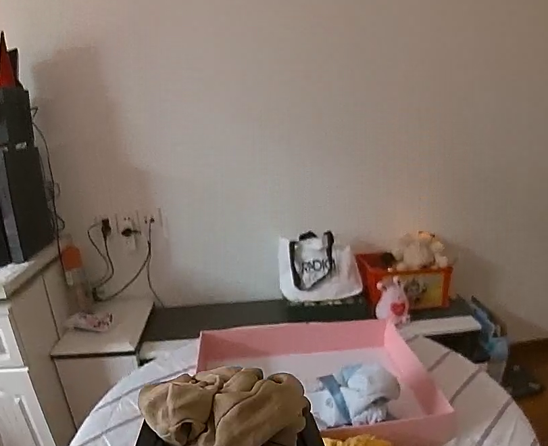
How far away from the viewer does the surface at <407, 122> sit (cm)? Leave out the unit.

160.3

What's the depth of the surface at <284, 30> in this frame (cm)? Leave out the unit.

148.6

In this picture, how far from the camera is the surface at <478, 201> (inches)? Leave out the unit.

66.9

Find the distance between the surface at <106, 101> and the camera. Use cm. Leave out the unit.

144.9

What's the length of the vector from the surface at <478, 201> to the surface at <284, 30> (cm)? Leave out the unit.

106.4

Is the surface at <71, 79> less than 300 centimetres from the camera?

yes

